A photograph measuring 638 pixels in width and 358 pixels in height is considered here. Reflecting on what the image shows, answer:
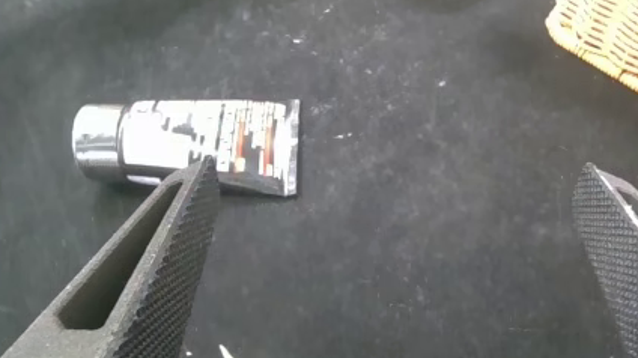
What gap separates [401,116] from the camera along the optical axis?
1.008 ft

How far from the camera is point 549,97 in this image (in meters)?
0.290

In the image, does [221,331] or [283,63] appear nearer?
[221,331]

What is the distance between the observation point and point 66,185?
13.11 inches

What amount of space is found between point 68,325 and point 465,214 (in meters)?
0.214

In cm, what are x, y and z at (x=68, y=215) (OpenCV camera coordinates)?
(-15.7, 2.4, 31.9)

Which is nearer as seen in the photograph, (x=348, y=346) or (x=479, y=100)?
(x=348, y=346)

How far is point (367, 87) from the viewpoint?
0.326 metres

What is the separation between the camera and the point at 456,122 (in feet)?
0.967

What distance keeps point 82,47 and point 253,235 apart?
0.245 meters

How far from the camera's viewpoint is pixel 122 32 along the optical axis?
0.417m

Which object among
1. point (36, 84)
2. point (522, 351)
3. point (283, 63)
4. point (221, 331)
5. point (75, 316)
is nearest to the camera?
point (75, 316)

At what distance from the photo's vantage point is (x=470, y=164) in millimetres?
276

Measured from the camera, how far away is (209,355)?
0.815ft

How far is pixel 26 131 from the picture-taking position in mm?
370

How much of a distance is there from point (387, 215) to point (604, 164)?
0.123 metres

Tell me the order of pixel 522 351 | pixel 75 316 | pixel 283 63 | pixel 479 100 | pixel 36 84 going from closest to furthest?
pixel 75 316 < pixel 522 351 < pixel 479 100 < pixel 283 63 < pixel 36 84

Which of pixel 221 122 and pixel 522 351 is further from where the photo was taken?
pixel 221 122

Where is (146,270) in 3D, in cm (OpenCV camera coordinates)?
(-3.2, 1.7, 9.2)

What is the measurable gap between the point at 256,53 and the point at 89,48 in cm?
14.5

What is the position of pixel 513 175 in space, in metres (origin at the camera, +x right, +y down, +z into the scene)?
(0.109, -0.002, 0.266)

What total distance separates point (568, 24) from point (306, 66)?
6.87 inches

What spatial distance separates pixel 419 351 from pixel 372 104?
0.522 feet
